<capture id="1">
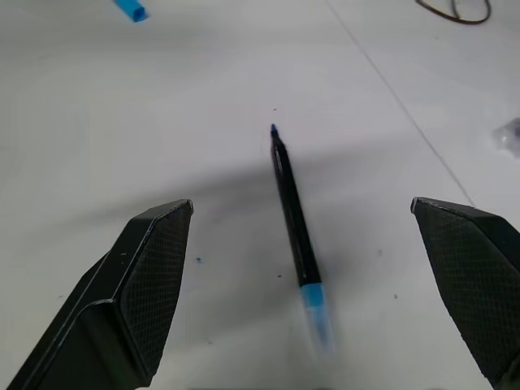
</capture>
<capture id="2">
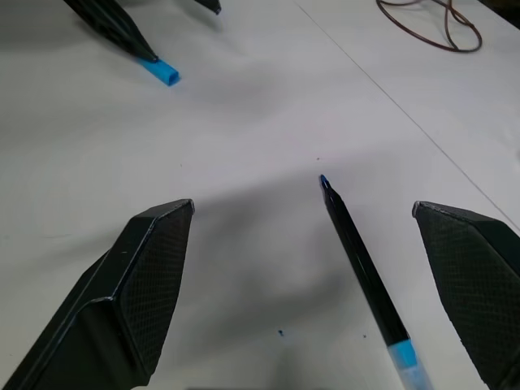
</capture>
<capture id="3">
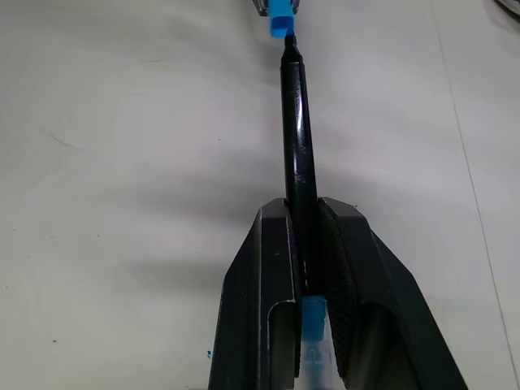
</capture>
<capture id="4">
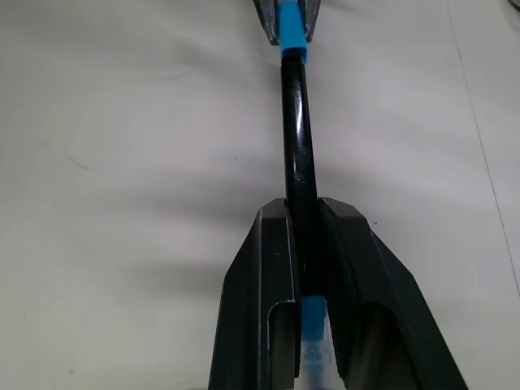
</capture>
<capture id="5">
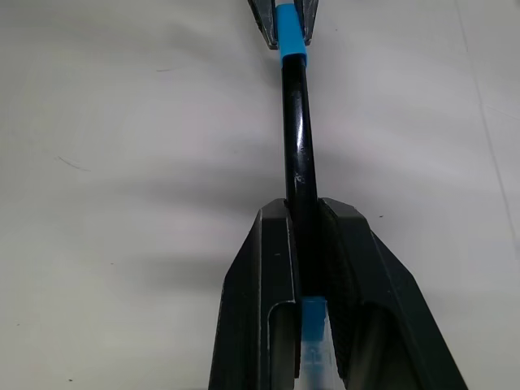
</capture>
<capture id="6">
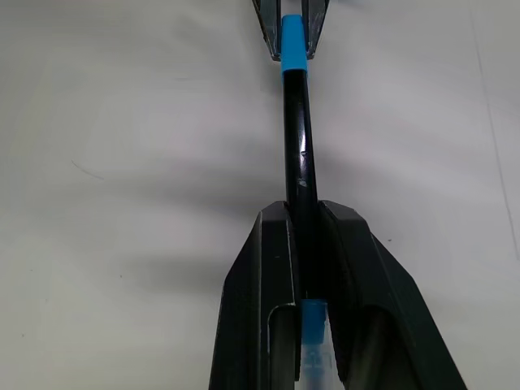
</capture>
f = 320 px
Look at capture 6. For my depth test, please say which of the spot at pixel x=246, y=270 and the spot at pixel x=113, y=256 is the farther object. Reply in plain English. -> Given the spot at pixel x=246, y=270 and the spot at pixel x=113, y=256, the farther one from the lens is the spot at pixel x=113, y=256.
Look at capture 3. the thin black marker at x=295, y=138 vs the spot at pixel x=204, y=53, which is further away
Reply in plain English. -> In terms of distance to the camera, between the thin black marker at x=295, y=138 and the spot at pixel x=204, y=53 the larger belongs to the spot at pixel x=204, y=53.
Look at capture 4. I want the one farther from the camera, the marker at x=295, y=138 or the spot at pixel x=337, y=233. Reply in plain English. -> Of the marker at x=295, y=138 and the spot at pixel x=337, y=233, the one farther from the camera is the marker at x=295, y=138.
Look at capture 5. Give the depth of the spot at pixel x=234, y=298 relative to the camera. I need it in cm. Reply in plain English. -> The camera is separated from the spot at pixel x=234, y=298 by 6.2 cm.
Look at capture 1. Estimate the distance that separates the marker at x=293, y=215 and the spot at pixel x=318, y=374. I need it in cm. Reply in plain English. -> The Euclidean distance from the marker at x=293, y=215 to the spot at pixel x=318, y=374 measures 8.6 cm.
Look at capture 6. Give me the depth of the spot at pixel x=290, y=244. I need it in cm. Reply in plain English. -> As far as I can tell, the spot at pixel x=290, y=244 is 7.0 cm from the camera.
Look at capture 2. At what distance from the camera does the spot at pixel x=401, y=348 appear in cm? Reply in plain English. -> Seen from the camera, the spot at pixel x=401, y=348 lies at a depth of 16.5 cm.
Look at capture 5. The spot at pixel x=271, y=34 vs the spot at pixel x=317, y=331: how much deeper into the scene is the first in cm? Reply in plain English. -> The depth of the spot at pixel x=271, y=34 exceeds that of the spot at pixel x=317, y=331 by 4.1 cm.
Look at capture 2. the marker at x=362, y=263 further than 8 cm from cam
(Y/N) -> Y.
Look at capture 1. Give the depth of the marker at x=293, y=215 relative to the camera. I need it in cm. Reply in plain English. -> From where the picture was taken, the marker at x=293, y=215 is about 19.7 cm away.
